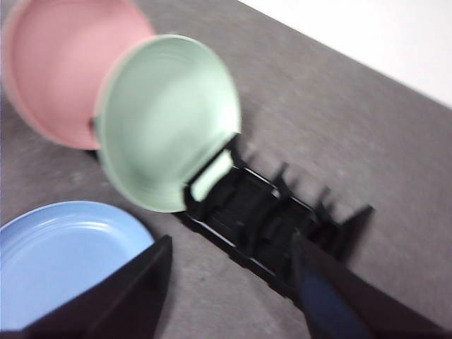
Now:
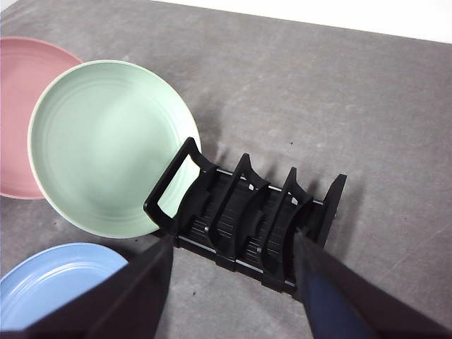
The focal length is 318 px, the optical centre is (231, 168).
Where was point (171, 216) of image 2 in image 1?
[199, 201]
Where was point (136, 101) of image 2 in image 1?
[194, 83]
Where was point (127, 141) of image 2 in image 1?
[175, 118]
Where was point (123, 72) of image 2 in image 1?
[193, 53]
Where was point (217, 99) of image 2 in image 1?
[255, 102]
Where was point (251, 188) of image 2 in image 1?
[276, 195]
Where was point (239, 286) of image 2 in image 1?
[247, 282]
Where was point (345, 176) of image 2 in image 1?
[371, 209]
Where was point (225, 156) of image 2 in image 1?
[253, 158]
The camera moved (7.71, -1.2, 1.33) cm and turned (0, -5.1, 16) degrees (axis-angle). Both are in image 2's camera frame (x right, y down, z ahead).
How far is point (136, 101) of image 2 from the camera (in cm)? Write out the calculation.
Match in image 1: (194, 83)
Lens distortion: small
Corrected for the turn = (194, 83) rotated by (0, 5.1, -16) degrees = (200, 93)
Parallax in x = 200 − 136 = 64 px
Pixels from centre = 200 − 231 = -31 px
Depth = (focal length × move right − pixels from centre × move ahead) / parallax = (318 × 7.71 − (-31) × 1.33) / 64 = (2451.78 − (-41.23)) / 64 = 2493.01 / 64 = 39.0 cm
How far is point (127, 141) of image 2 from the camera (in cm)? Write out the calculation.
Match in image 1: (175, 118)
Lens distortion: small
Corrected for the turn = (175, 118) rotated by (0, 5.1, -16) degrees = (192, 132)
Parallax in x = 192 − 127 = 65 px
Pixels from centre = 192 − 231 = -39 px
Depth = (focal length × move right − pixels from centre × move ahead) / parallax = (318 × 7.71 − (-39) × 1.33) / 65 = (2451.78 − (-51.87)) / 65 = 2503.65 / 65 = 38.5 cm
